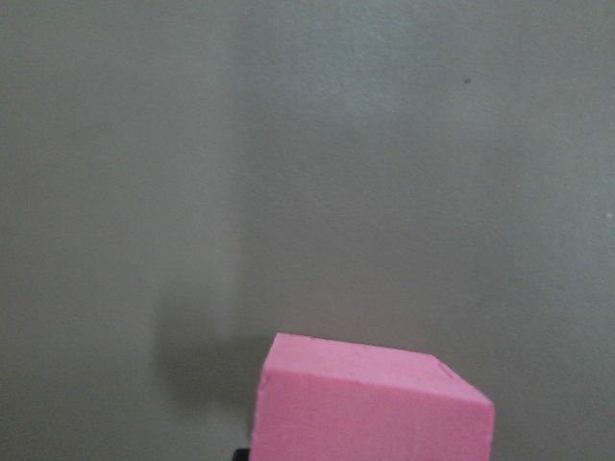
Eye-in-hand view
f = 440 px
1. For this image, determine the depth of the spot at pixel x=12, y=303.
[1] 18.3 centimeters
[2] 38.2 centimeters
1
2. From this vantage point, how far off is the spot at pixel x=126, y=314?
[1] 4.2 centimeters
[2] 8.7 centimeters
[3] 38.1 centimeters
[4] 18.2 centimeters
4
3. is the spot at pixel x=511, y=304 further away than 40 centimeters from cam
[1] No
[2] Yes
1
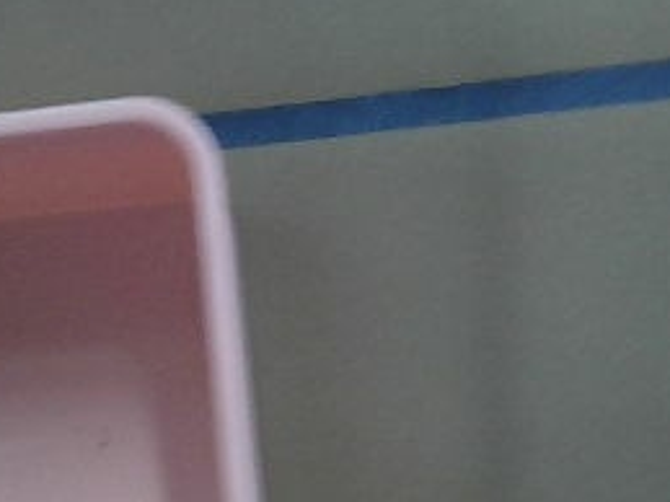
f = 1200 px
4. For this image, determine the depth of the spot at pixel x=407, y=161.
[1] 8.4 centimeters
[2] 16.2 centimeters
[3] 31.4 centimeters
3
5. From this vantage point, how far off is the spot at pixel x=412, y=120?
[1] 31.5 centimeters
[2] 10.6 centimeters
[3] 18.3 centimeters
1
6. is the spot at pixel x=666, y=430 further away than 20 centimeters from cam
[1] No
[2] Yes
2
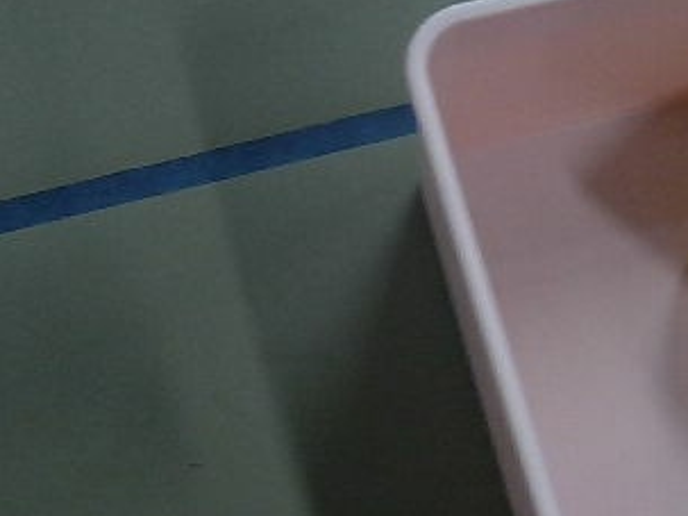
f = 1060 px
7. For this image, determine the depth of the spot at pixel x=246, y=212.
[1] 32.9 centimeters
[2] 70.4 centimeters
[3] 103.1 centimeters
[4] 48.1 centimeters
1
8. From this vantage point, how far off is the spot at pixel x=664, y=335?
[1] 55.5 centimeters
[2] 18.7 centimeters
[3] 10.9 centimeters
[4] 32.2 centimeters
4
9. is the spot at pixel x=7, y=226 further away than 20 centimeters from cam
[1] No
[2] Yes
2
